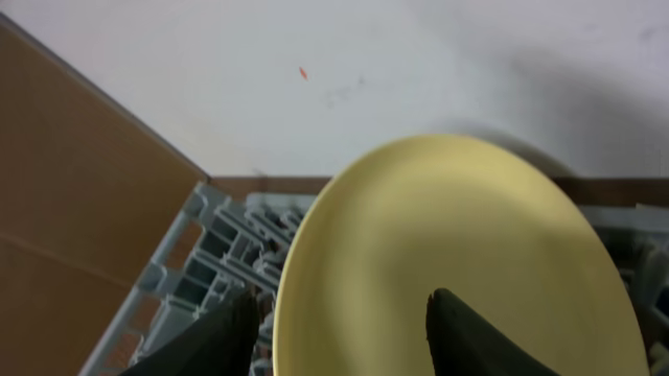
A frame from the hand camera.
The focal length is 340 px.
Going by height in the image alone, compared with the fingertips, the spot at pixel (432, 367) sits lower.
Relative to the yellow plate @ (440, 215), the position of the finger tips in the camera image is lower.
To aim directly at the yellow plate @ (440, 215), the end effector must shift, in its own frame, down.
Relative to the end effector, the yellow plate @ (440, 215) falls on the right.
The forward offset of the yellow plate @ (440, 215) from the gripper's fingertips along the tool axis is 11.6cm.
